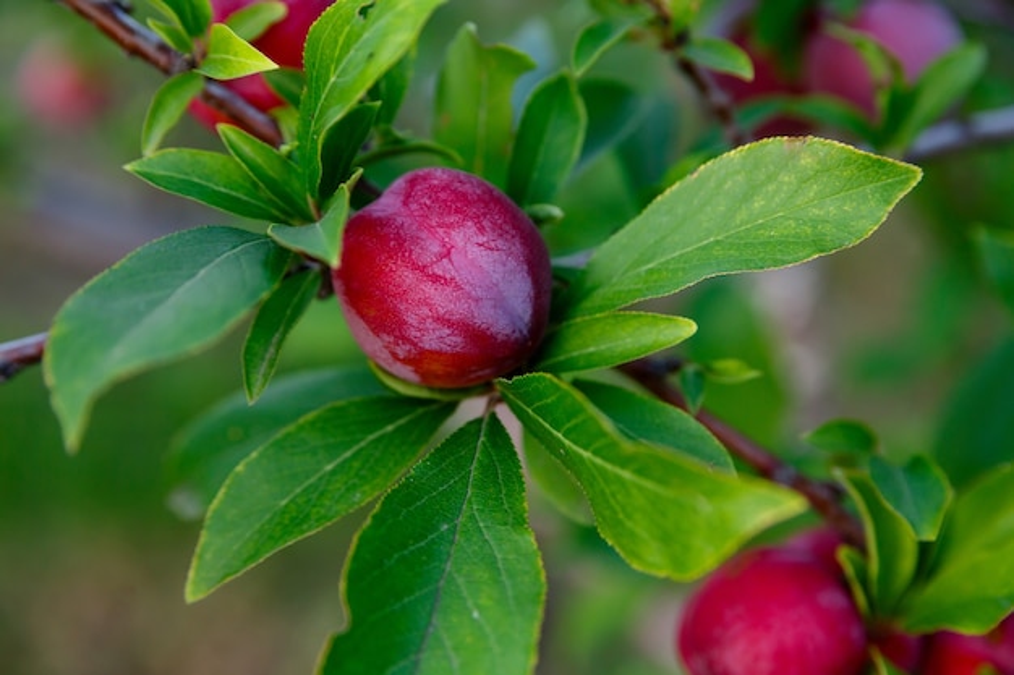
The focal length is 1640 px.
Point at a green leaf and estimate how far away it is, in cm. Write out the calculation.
Location: (745, 219)
Opposite edges: (574, 290), (914, 167)
Size in pixels = √((914 - 574)² + (290 - 167)²) = 362 px
True size ≈ 6.5 cm
Depth = focal length × true size / size in pixels = 1640 × 6.5 / 362 = 29.4 cm
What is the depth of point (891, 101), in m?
0.395
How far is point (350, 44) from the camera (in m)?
0.287
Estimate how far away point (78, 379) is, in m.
0.249
